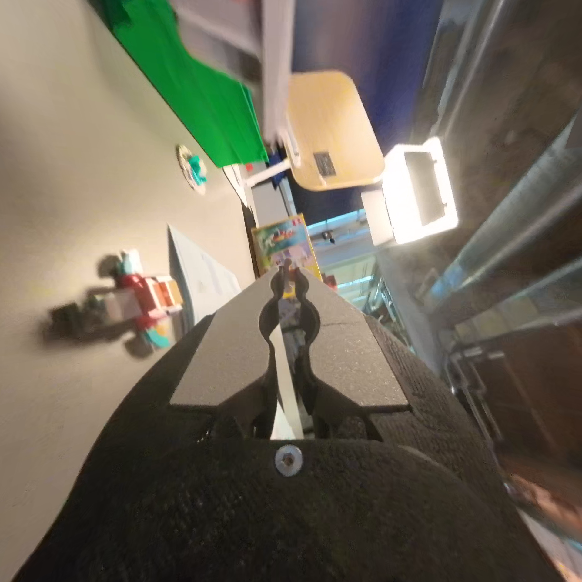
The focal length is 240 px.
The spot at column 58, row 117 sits 14.9 centimeters from the camera.
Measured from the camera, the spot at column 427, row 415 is 6.2 centimeters away.
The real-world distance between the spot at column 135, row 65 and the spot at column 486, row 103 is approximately 370.2 centimeters.
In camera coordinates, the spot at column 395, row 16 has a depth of 120.9 centimeters.
